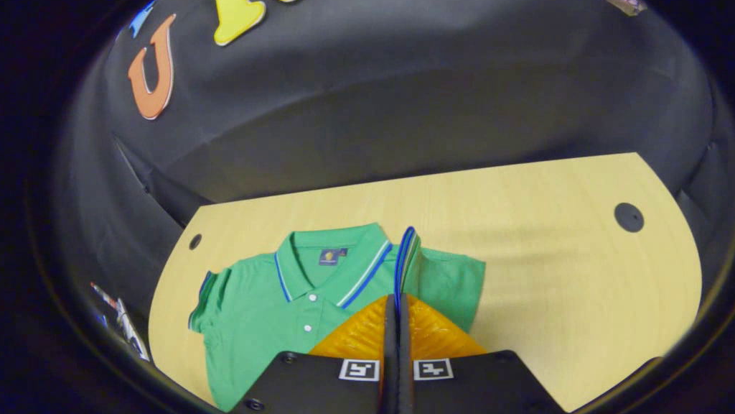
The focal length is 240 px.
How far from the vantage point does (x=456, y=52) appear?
0.186 m

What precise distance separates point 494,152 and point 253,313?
1.487 feet

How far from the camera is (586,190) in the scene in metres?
0.215

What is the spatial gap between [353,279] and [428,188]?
0.617 feet

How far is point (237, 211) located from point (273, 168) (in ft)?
0.641

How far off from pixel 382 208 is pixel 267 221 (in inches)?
9.55

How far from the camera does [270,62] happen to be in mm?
236

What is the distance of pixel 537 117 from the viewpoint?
0.225 metres

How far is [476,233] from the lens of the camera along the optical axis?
256 millimetres

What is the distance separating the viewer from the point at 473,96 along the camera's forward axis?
231 millimetres

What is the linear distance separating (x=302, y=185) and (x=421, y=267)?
0.300 metres

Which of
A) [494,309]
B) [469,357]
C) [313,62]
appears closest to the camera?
[469,357]

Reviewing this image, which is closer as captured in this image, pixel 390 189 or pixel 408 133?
pixel 408 133

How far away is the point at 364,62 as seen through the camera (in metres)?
0.225

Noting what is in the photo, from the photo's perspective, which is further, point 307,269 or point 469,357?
point 307,269

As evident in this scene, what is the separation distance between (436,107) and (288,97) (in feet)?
0.684

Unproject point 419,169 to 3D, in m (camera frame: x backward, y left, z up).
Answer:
(-0.358, -0.083, 0.069)

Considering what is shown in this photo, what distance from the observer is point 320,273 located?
0.968 feet

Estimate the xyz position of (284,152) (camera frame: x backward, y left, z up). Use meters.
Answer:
(-0.376, 0.148, 0.105)

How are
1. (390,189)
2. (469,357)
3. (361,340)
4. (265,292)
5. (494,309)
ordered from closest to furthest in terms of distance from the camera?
1. (469,357)
2. (361,340)
3. (494,309)
4. (265,292)
5. (390,189)

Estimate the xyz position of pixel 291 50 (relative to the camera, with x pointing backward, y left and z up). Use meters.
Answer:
(-0.220, 0.108, 0.226)

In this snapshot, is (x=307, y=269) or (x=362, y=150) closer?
(x=307, y=269)

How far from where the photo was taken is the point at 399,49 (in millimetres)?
201
